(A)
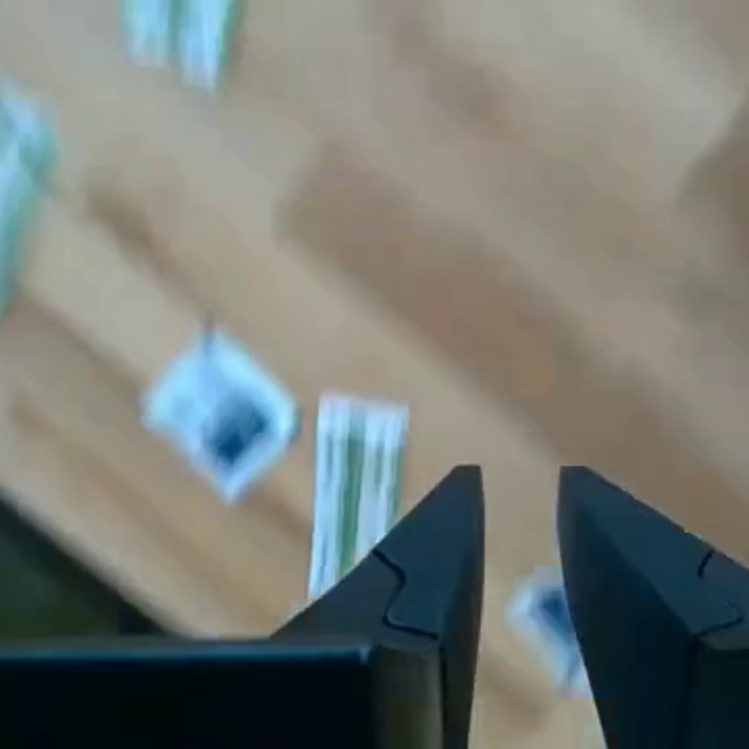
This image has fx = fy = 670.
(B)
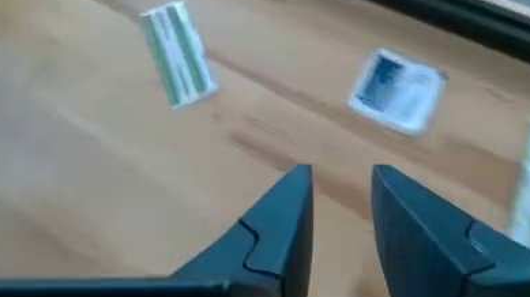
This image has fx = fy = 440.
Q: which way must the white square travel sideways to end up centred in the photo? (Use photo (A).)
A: right
